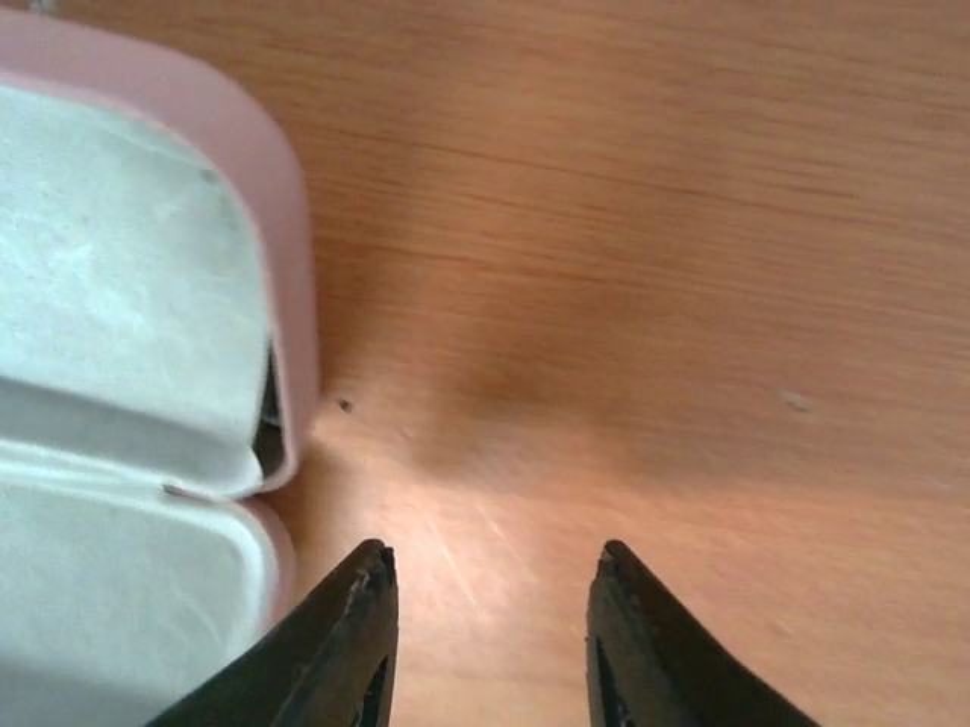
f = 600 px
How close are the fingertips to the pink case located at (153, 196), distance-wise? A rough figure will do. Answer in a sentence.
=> The gap from the gripper tips to the pink case located at (153, 196) is around 0.07 m.
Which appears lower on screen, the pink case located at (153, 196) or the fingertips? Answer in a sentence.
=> The fingertips are lower in the picture.
